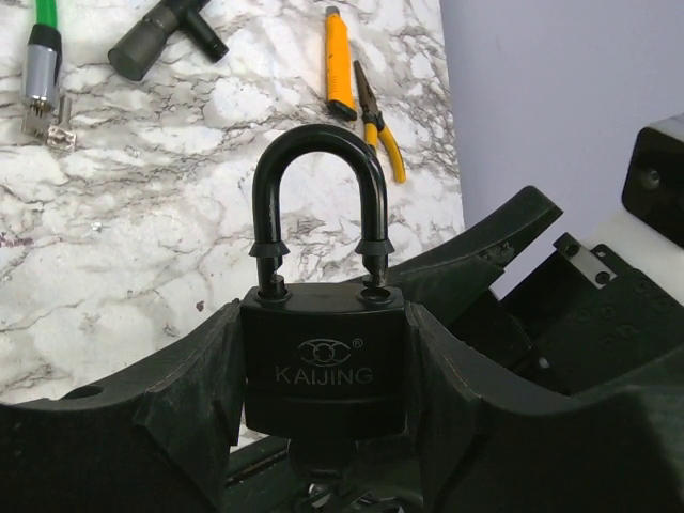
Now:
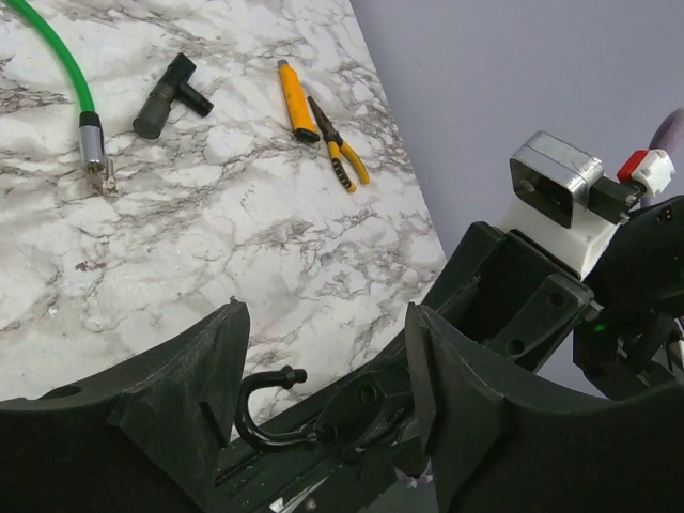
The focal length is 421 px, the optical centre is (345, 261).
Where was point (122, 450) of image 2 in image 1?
on the gripper
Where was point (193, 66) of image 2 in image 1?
out of view
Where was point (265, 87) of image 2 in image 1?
[304, 37]
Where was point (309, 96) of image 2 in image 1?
[356, 61]
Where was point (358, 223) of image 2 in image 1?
hidden
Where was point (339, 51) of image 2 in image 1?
[406, 11]
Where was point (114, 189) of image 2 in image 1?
[65, 140]
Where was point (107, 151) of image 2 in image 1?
[66, 85]
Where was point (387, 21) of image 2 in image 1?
out of view
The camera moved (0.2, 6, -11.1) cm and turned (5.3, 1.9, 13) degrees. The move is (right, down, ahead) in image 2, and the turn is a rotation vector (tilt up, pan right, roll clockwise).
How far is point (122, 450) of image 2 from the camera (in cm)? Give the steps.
Same point in image 1: it moves with the camera, so can't triangulate
Estimated depth ≈ 6.6 cm
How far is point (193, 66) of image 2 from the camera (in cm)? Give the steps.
Same point in image 1: out of view, so can't triangulate
Estimated depth ≈ 50.4 cm
